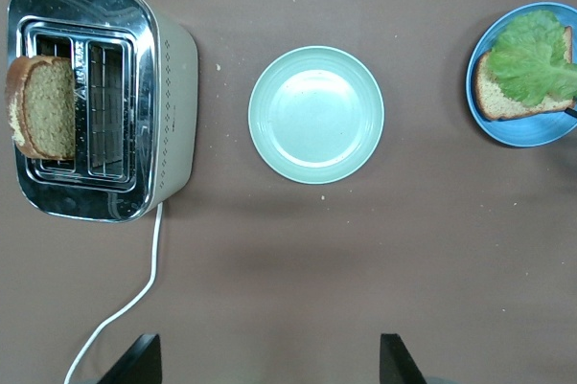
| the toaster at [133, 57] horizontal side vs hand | left |
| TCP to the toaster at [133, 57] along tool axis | 22.9 centimeters |
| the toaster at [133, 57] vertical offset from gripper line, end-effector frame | up by 18.9 centimeters |
